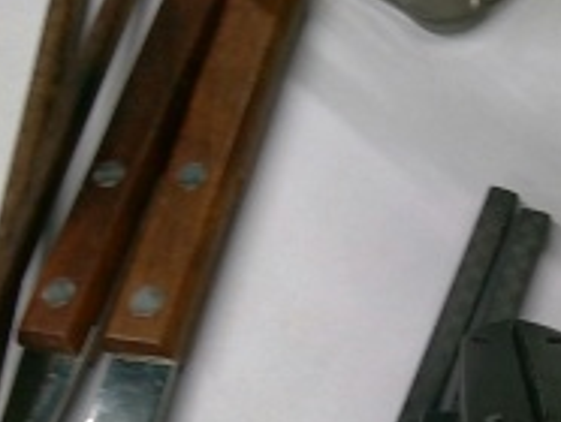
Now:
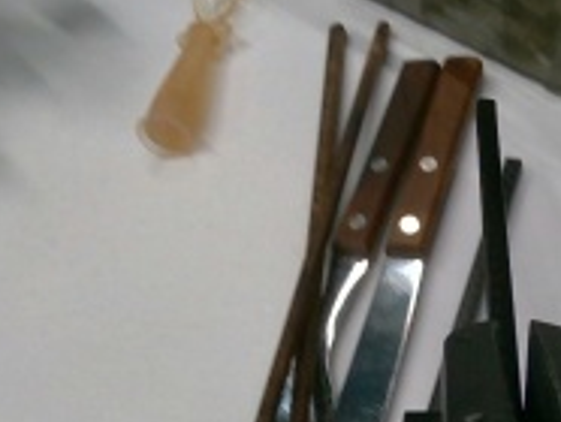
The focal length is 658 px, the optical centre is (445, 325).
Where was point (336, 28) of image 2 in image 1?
out of view
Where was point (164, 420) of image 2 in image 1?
out of view
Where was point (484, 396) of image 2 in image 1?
on the gripper
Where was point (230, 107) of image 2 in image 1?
out of view
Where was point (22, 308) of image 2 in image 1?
out of view
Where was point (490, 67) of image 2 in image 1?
out of view
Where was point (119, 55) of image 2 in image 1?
out of view
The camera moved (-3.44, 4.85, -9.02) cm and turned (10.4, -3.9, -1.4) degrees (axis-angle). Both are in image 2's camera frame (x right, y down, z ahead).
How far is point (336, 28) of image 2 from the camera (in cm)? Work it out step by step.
In image 1: out of view, so can't triangulate
Depth by eye: about 28.9 cm
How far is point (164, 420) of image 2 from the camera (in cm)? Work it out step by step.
In image 1: out of view, so can't triangulate
Depth by eye: about 19.4 cm
